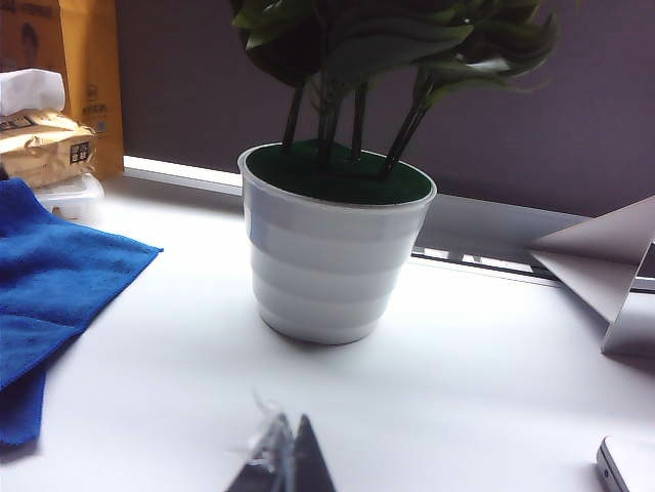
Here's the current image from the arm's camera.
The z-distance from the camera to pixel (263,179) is 14.7 in.
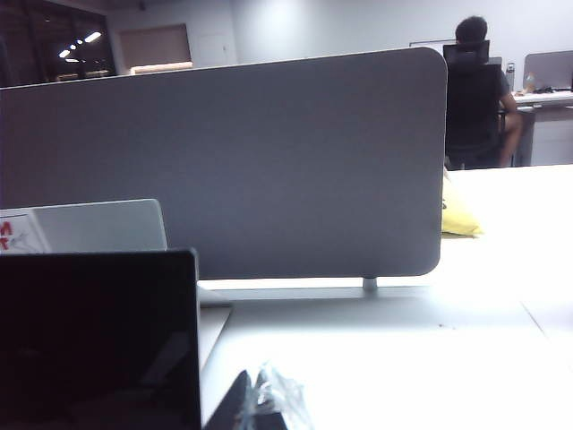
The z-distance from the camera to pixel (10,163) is 24.6 in.
